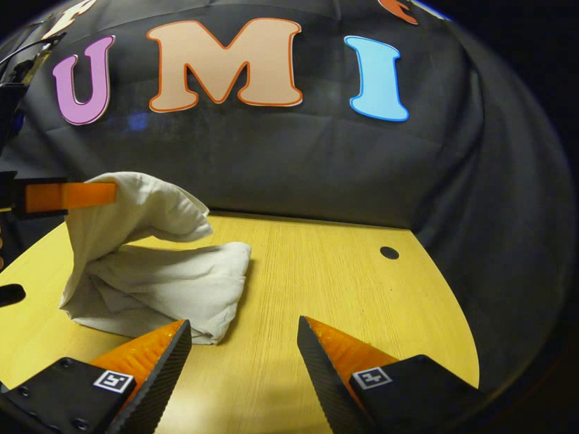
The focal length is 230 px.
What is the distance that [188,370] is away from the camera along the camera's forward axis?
21.6cm

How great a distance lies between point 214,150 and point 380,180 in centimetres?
43.3

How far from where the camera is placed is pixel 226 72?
1.318 ft

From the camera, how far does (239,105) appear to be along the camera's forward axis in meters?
0.45

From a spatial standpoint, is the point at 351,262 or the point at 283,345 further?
the point at 351,262

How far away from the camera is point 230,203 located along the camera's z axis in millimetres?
598

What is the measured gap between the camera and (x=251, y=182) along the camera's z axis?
56.5 cm

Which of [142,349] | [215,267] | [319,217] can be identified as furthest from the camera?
[319,217]

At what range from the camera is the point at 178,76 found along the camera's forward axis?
38.9cm

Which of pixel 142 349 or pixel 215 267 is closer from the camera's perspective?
pixel 142 349

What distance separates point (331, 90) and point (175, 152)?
42.6cm

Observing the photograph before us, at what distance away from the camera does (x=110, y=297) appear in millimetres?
266

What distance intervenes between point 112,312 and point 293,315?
310mm

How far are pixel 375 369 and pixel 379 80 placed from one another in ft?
2.00

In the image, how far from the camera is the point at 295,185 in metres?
0.57

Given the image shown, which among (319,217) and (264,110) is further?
(319,217)

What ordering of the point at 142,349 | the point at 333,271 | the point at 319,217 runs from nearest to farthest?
the point at 142,349 → the point at 333,271 → the point at 319,217

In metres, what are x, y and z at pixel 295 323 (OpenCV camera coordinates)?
(0.017, 0.194, 0.330)

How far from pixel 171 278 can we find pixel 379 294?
393 millimetres

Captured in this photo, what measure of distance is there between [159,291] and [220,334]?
12.2 cm

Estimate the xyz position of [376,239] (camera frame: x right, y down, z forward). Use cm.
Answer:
(24.8, 6.6, 60.4)

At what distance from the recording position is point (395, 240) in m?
0.61

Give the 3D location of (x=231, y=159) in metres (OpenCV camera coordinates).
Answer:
(-0.138, -0.162, 0.530)
